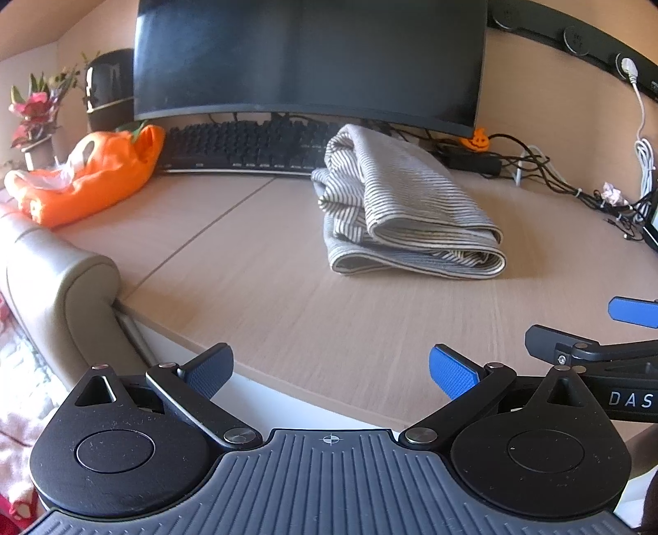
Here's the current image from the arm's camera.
<question>Give the pixel coordinates of the grey striped garment.</question>
<answer>column 406, row 209</answer>
<question>Where in the image do you see a dark monitor, and how far from the camera (in cm)?</question>
<answer>column 309, row 61, 40.9 cm</answer>
<question>How far into the scene is the point at column 359, row 215, counting from the camera? Give it in cm.</question>
<answer>roughly 27.1 cm</answer>
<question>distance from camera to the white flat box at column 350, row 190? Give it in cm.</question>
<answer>No white flat box in view, so I can't say.</answer>
<question>Find the wooden desk. Give the pixel, then the depth in cm.</question>
<answer>column 246, row 279, 26.8 cm</answer>
